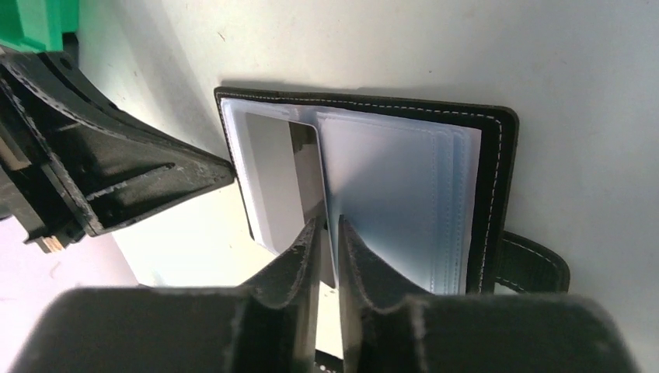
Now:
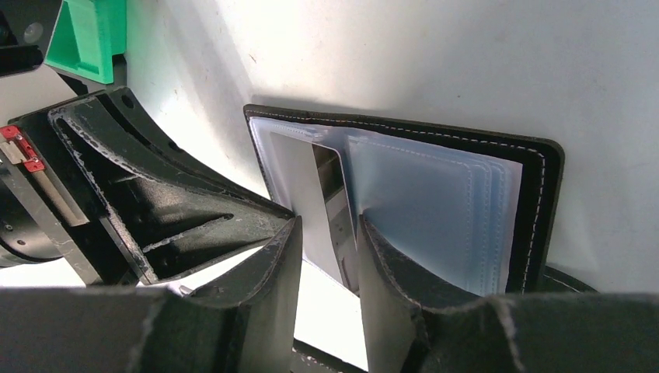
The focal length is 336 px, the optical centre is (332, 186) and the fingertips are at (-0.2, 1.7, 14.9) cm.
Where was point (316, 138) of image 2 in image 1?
[293, 116]
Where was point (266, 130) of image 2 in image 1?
[241, 111]
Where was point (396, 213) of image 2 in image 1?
[367, 191]
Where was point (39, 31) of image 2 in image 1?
out of view
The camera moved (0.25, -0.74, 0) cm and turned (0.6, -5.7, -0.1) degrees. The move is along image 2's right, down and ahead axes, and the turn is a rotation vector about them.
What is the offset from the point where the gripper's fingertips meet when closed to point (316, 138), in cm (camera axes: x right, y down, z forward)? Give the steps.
In image 1: (293, 116)
Lens distortion: small
With the camera's turn undone = (293, 116) rotated by (-0.6, 5.7, 0.1) degrees = (327, 120)
Shift in y = 120 − 138 = -18 px
Pixels from centre = 120 − 186 = -66 px
Depth = (focal length × move down − pixels from centre × move ahead) / shift = (336 × (-0.74) − (-66) × 0) / (-18) = (-248.64 − 0) / (-18) = -248.64 / (-18) = 13.8 cm
Right of the camera = (x − centre x) × depth / focal length = (316 − 332) × 13.8 / 336 = -0.7 cm
Down from the camera = (y − centre y) × depth / focal length = (138 − 186) × 13.8 / 336 = -2.0 cm
Offset = (right, down, depth) − fingertips = (-0.7, -2.0, 13.8) − (-0.2, 1.7, 14.9) = (-0.5, -3.7, -1.1) cm
Would the fingertips close on that exact spot? no
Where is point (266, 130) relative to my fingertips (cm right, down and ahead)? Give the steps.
In image 1: (241, 111)
Lens distortion: small
With the camera's turn undone = (241, 111) rotated by (-0.6, 5.7, 0.1) degrees = (276, 116)
Shift in y = 116 − 130 = -14 px
Pixels from centre = 116 − 186 = -70 px
Depth = (focal length × move down − pixels from centre × move ahead) / shift = (336 × (-0.74) − (-70) × 0) / (-14) = (-248.64 − 0) / (-14) = -248.64 / (-14) = 17.8 cm
Right of the camera = (x − centre x) × depth / focal length = (266 − 332) × 17.8 / 336 = -3.5 cm
Down from the camera = (y − centre y) × depth / focal length = (130 − 186) × 17.8 / 336 = -3.0 cm
Offset = (right, down, depth) − fingertips = (-3.5, -3.0, 17.8) − (-0.2, 1.7, 14.9) = (-3.3, -4.7, 2.9) cm
Would the fingertips close on that exact spot? no
